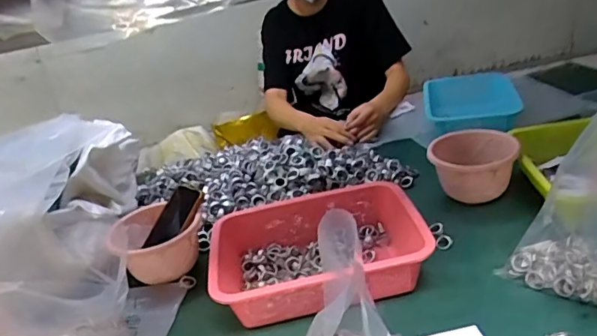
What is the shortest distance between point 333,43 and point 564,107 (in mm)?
691

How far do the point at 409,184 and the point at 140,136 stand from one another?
167.1 cm

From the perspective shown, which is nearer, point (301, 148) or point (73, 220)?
point (73, 220)

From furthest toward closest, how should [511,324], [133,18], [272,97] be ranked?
[272,97]
[511,324]
[133,18]

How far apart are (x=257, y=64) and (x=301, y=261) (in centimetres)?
139.6

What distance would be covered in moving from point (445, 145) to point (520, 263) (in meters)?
0.32

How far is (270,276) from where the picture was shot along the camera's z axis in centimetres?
79.1

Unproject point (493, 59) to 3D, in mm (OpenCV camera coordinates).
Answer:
(920, -512, 2425)

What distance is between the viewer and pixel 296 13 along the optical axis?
62.41 inches

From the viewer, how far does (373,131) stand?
1.20 m

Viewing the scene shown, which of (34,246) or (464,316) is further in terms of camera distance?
(34,246)

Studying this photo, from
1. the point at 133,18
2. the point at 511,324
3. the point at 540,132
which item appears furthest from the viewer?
the point at 540,132

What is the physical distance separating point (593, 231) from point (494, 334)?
8.39 inches

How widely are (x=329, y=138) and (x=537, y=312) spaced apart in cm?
64.8

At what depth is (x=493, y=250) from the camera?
75.9 centimetres

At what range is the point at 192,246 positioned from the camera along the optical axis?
843mm

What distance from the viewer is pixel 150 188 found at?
108.4cm

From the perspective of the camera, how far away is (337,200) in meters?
0.87

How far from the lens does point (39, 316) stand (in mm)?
558

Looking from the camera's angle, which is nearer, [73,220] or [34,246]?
[34,246]

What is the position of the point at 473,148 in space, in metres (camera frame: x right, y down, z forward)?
(0.334, -0.038, 0.982)

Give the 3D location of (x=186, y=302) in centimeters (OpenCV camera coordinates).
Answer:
(-17.4, 20.9, 80.4)

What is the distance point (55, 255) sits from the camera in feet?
2.55
